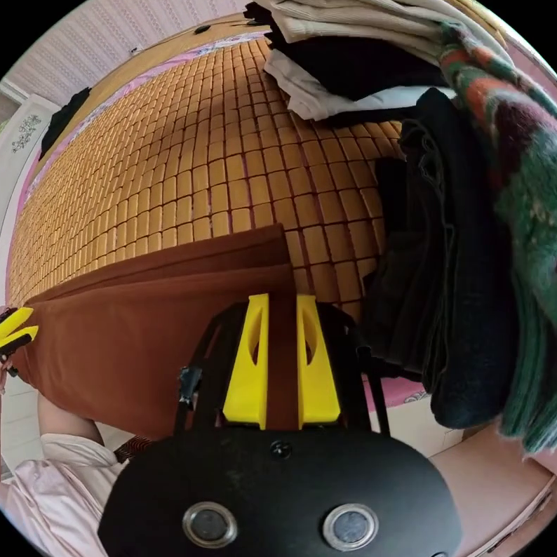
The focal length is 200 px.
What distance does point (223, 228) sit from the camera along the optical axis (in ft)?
0.77

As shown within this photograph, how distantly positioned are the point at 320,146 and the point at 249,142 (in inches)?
4.01

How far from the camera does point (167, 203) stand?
257 millimetres

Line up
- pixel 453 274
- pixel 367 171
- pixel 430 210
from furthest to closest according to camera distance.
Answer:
pixel 367 171
pixel 430 210
pixel 453 274

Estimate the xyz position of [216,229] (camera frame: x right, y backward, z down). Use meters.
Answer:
(-0.077, -0.235, -0.061)

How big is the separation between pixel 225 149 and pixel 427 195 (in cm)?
27.0

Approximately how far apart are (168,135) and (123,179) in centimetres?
11.9

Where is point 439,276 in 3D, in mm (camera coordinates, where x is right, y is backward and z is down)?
(115, -113, -4)

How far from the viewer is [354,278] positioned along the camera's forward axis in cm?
20.4

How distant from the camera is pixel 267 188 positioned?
236 millimetres

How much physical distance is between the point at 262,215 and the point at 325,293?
11.7cm

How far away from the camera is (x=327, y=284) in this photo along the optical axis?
20.8 cm

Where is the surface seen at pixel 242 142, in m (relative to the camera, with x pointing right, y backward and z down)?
(-0.054, -0.256, -0.206)

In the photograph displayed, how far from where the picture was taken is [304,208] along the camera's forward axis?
0.735 ft

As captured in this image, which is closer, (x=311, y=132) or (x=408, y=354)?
(x=408, y=354)

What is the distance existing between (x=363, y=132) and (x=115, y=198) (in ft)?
1.42

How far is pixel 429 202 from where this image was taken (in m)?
0.12

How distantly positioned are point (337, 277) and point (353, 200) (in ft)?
0.32

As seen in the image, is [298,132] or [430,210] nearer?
[430,210]

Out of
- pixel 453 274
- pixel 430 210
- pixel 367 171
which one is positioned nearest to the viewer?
pixel 453 274

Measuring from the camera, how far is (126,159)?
297 millimetres

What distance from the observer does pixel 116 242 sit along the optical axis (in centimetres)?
26.1
